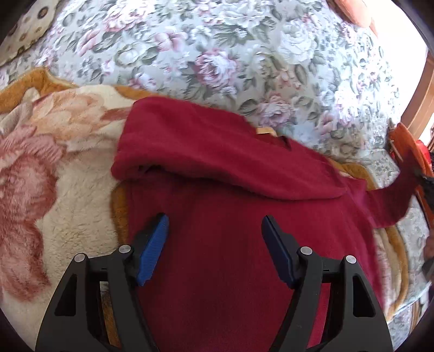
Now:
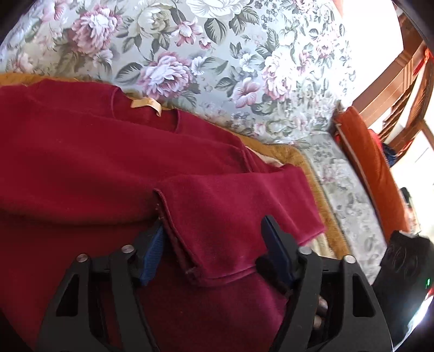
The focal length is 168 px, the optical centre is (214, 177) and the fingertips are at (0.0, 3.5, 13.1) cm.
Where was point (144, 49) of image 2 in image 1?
[259, 89]
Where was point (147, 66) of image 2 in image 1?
[262, 103]
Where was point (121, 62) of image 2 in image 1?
[242, 97]
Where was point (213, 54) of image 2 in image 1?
[304, 94]
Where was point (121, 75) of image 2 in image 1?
[243, 107]
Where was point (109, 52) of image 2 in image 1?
[233, 88]
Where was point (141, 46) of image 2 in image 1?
[257, 87]
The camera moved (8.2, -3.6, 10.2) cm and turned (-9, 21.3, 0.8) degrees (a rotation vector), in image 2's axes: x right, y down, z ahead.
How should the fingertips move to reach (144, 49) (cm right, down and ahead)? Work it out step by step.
In image 1: (259, 89)
Lens distortion: too large to triangulate
Depth: about 17.5 cm
Right of the camera: about -10.3 cm
Down from the camera: about -18.7 cm
Offset = (right, down, depth) - fingertips = (-10.3, -18.7, 17.5) - (0.0, 3.5, 13.1) = (-10.3, -22.2, 4.4) cm
Between the fingers? no
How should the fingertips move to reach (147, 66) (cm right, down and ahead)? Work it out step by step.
In image 1: (262, 103)
Lens distortion: too large to triangulate
Depth: about 19.6 cm
Right of the camera: about -10.1 cm
Down from the camera: about -16.6 cm
Offset = (right, down, depth) - fingertips = (-10.1, -16.6, 19.6) - (0.0, 3.5, 13.1) = (-10.1, -20.1, 6.5) cm
Between the fingers? no
